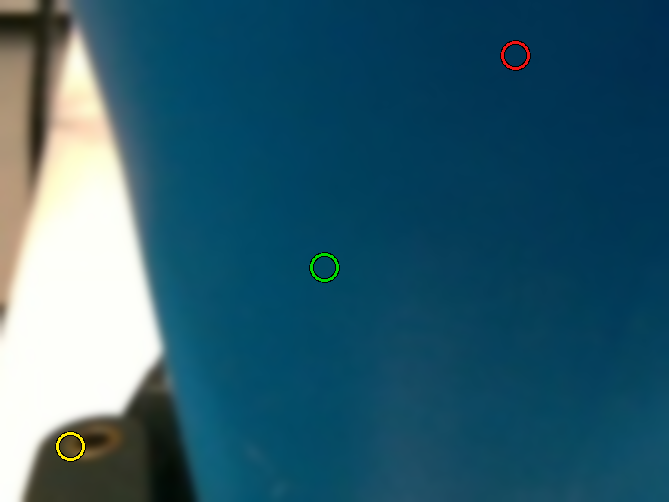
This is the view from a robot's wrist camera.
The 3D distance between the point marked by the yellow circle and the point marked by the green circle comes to 4.8 cm.
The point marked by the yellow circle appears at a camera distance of 7.6 cm.
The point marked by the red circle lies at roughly 3.8 cm from the camera.
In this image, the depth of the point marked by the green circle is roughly 4.7 cm.
